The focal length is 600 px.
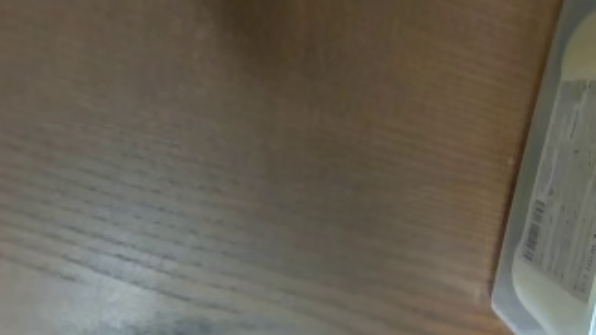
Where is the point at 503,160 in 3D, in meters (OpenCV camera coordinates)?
(0.096, -0.003, 0.281)

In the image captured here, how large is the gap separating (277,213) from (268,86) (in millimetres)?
55

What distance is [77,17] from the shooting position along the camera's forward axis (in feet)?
0.802

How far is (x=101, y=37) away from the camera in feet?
0.809

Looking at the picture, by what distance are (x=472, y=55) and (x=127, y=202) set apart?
0.541ft

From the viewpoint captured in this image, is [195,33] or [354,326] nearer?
[195,33]

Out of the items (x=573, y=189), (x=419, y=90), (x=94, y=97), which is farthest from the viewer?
(x=419, y=90)

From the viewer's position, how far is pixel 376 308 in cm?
28.2

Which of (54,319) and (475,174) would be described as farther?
(475,174)

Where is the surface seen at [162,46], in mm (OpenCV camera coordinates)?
(-56, -49, 251)

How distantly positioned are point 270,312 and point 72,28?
148 millimetres

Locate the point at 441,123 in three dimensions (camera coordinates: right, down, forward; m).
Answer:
(0.065, -0.019, 0.273)

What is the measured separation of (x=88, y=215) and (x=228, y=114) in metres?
0.074

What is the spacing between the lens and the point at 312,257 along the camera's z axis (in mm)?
273

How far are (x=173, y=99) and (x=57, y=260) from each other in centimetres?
8.6

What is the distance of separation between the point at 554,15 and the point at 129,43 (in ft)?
0.614

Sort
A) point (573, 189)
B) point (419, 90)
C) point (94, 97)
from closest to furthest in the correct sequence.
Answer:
point (573, 189) → point (94, 97) → point (419, 90)

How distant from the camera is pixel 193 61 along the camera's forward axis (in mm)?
254

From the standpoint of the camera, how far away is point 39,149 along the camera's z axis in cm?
24.9

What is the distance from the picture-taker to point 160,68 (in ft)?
0.826

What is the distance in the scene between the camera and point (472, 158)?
27.8 centimetres

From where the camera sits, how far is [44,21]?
243 mm

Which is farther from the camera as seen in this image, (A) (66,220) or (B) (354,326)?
(B) (354,326)
